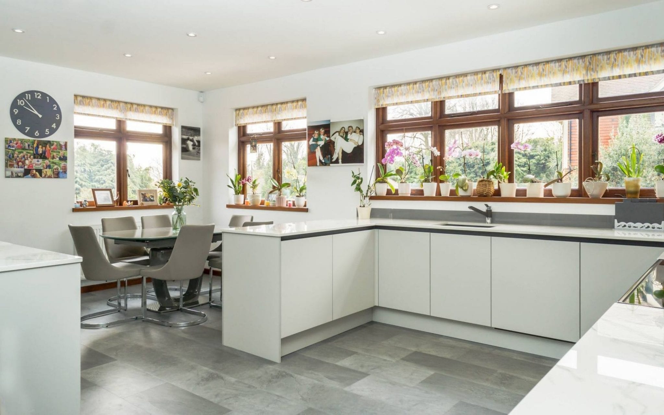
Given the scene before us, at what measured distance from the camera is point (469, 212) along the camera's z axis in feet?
14.8

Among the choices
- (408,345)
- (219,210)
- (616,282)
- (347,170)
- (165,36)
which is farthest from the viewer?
(219,210)

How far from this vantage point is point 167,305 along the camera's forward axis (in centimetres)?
470

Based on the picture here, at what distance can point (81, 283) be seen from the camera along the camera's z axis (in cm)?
577

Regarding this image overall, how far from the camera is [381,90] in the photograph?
204 inches

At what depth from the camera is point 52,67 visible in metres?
5.43

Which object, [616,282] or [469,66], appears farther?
[469,66]

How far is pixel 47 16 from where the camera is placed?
12.7 ft

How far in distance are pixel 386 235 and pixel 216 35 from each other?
2466mm

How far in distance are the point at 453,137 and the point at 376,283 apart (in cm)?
178

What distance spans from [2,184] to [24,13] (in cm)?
214

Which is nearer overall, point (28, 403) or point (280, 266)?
point (28, 403)

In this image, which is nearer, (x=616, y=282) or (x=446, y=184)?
(x=616, y=282)

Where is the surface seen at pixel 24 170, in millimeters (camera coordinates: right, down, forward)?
(-3471, -419, 5215)

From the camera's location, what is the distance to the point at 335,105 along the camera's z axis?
549 cm

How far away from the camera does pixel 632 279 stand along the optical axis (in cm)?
302

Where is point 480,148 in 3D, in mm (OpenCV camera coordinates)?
(1502, -593, 4684)

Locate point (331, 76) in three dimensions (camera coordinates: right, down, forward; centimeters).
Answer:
(-1, -157, 554)

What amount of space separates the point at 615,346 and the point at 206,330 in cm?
363

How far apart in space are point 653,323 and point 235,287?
9.37 feet

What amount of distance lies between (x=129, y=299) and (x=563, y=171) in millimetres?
4762

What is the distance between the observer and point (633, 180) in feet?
12.2

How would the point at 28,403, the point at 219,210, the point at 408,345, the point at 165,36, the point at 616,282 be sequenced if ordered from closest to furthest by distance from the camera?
the point at 28,403 → the point at 616,282 → the point at 408,345 → the point at 165,36 → the point at 219,210
